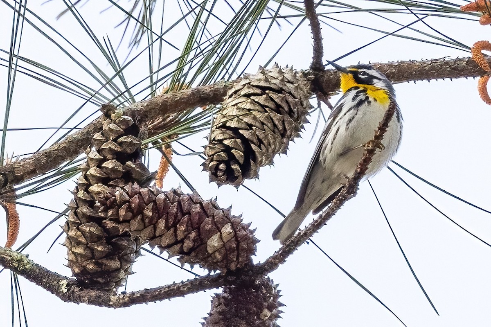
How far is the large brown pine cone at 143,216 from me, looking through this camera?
16.1 inches.
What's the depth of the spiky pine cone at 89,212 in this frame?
16.8 inches.
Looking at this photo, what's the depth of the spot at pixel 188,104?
20.5 inches.
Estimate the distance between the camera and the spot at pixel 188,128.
20.5 inches.
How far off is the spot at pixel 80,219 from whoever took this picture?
17.0 inches.
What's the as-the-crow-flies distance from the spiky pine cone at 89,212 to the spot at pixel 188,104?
5.0 inches.
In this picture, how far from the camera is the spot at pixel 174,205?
16.3 inches.
